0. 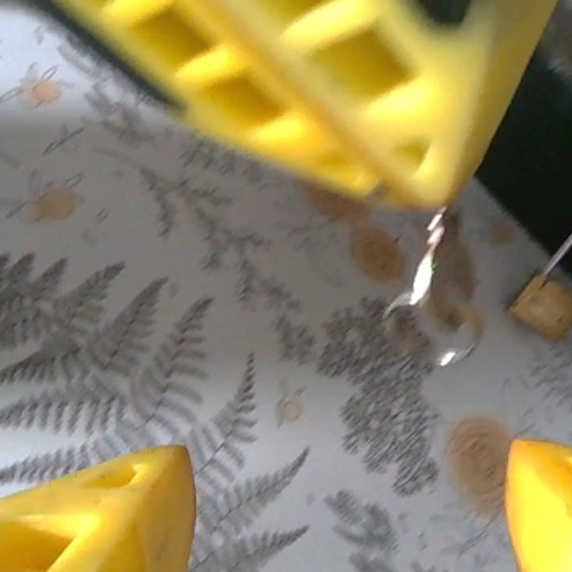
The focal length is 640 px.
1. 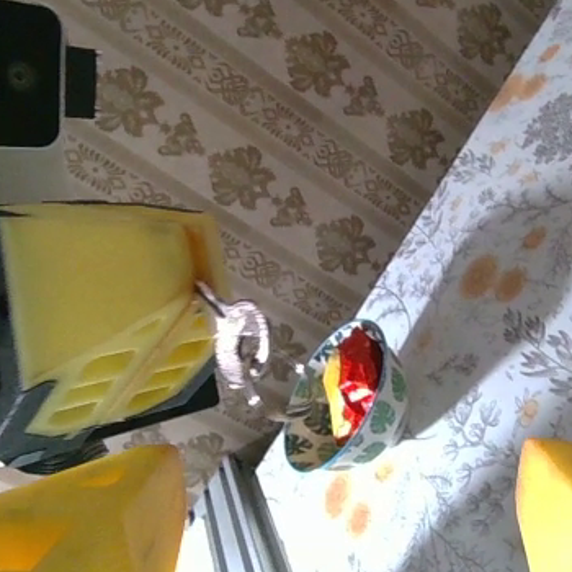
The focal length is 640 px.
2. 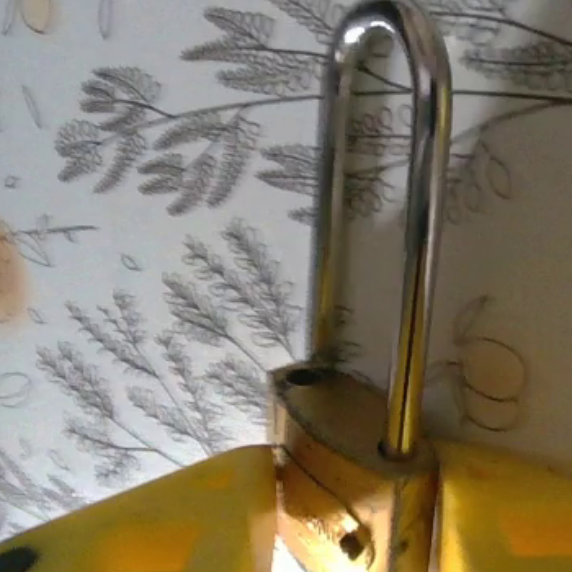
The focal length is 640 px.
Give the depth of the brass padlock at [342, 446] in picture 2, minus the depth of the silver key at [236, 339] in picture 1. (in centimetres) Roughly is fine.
-3
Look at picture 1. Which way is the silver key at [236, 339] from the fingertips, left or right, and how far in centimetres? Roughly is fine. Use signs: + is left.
2
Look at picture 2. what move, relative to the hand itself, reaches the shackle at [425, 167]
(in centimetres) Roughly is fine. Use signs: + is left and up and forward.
(-1, 5, 0)
